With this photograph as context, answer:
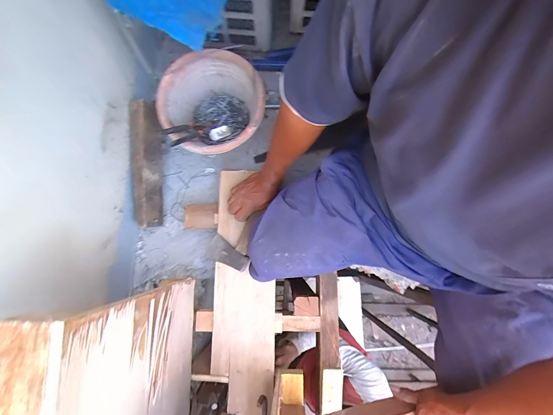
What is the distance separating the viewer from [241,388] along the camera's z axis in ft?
2.057

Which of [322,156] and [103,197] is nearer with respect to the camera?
[103,197]

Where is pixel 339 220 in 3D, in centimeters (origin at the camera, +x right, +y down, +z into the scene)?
(11.0, 2.2, 47.1)

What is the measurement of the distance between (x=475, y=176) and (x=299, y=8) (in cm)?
71.7

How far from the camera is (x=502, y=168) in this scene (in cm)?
21.5

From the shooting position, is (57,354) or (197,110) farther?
(197,110)

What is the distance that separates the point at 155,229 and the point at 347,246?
1.746 feet

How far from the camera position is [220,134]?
742 millimetres

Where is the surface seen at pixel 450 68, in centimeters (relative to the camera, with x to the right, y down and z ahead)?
(12.2, -9.7, 19.0)

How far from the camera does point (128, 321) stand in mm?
374

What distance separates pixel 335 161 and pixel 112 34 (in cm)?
57.2

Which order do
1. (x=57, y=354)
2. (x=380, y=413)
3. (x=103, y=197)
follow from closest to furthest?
(x=57, y=354), (x=380, y=413), (x=103, y=197)

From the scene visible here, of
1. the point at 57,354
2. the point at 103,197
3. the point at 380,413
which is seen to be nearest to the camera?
the point at 57,354

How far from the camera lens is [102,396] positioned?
322 mm

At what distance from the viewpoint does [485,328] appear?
17.87 inches

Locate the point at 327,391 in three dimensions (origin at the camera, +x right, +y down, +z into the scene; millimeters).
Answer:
(124, 444, 655)

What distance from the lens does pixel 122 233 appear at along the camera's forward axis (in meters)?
0.672

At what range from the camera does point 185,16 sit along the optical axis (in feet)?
1.787

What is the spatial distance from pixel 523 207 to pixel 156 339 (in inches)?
20.25

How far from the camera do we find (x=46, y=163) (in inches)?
18.59

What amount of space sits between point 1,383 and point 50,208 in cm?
32.5

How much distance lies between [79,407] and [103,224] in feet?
1.323

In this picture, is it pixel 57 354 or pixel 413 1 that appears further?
pixel 57 354
